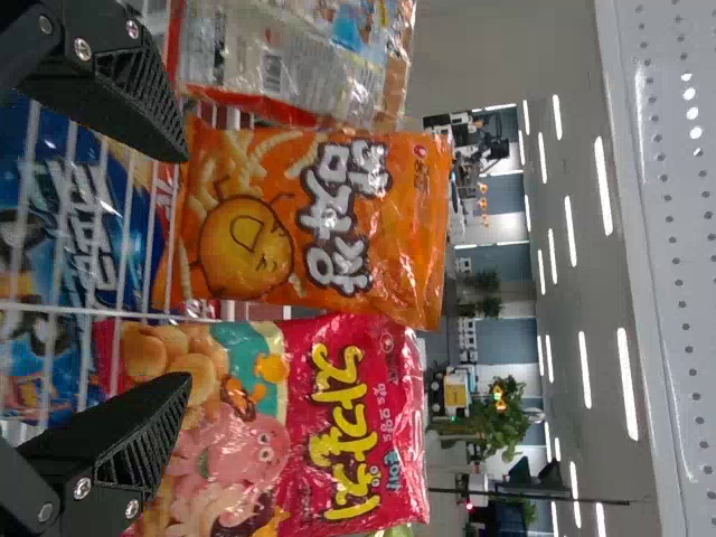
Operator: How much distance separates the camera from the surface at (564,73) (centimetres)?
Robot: Seen from the camera, the surface at (564,73) lies at a depth of 204.8 cm.
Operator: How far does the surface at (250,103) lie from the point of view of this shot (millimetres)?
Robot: The range from the camera to the surface at (250,103) is 373 mm.
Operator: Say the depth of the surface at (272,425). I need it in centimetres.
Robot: In this image, the depth of the surface at (272,425) is roughly 30.5 cm.
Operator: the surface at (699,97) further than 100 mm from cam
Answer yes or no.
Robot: yes
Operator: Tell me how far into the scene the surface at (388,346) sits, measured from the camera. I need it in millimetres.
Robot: The distance from the camera to the surface at (388,346) is 370 mm.
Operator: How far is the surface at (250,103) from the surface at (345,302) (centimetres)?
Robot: The distance separating the surface at (250,103) and the surface at (345,302) is roughly 18.9 cm.
